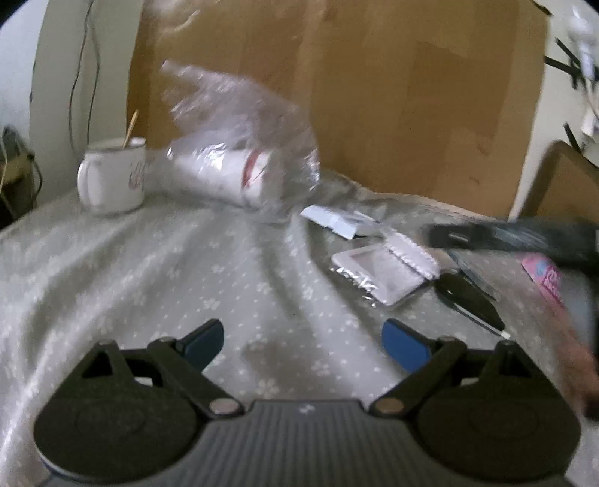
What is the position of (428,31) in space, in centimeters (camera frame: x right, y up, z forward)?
(17.9, 33.2, 28.1)

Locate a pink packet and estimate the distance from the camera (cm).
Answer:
(547, 281), 28.7 cm

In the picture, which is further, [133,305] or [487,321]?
[487,321]

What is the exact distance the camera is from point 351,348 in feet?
0.526

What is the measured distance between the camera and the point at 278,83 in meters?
0.354

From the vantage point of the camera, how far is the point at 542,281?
300mm

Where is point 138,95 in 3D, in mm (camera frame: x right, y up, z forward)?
(-297, 284, 365)

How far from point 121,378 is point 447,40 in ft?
1.634

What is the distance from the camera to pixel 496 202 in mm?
418

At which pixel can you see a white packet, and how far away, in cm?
(333, 221), 28.4 cm

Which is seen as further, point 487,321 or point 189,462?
point 487,321

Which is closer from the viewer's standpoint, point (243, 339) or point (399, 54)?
point (243, 339)

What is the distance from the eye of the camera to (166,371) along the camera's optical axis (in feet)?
0.227

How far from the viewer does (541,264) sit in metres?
0.310

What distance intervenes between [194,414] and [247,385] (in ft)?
0.271

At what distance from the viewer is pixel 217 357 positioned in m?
0.144

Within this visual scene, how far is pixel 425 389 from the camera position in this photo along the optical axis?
6.2 cm

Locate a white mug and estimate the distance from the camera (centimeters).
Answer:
[112, 180], 24.2 centimeters

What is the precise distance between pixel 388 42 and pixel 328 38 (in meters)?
0.088

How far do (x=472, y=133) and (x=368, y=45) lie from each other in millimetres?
214
